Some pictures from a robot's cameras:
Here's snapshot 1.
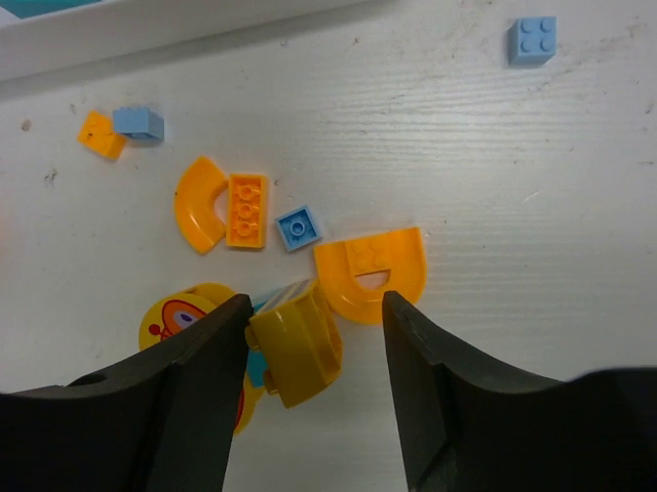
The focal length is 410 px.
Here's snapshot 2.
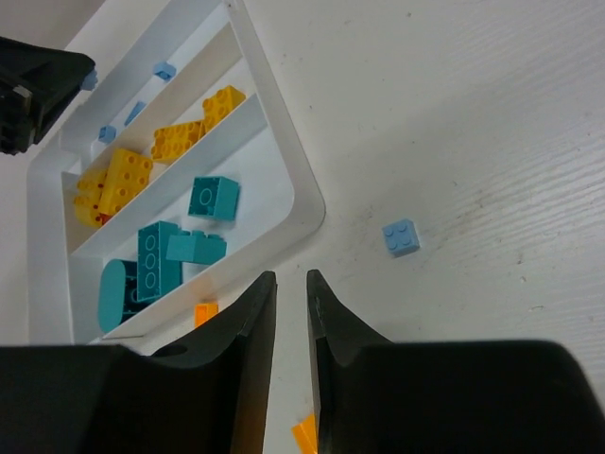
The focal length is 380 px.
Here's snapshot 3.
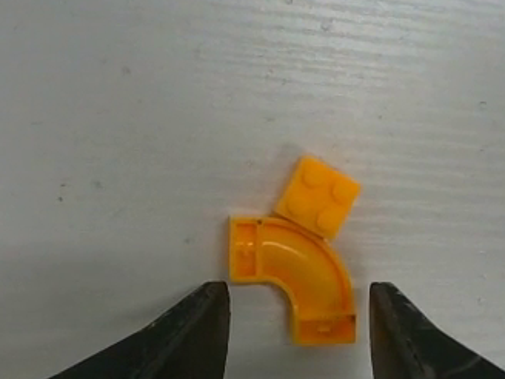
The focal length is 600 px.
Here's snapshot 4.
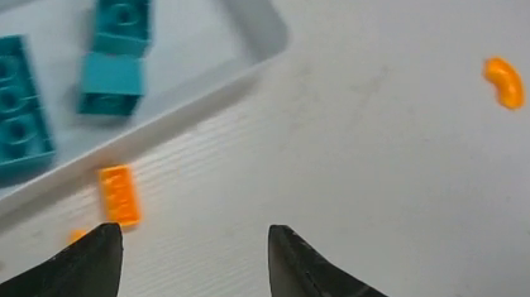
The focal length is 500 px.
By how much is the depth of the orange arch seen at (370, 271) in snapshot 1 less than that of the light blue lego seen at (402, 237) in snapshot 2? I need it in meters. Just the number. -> 0.027
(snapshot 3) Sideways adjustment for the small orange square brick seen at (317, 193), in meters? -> right by 0.003
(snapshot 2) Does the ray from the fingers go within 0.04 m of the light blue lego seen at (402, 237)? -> no
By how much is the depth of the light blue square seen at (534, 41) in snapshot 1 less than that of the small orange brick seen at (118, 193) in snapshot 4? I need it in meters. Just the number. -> 0.089
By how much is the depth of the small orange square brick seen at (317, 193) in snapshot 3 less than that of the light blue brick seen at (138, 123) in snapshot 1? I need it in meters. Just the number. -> 0.024
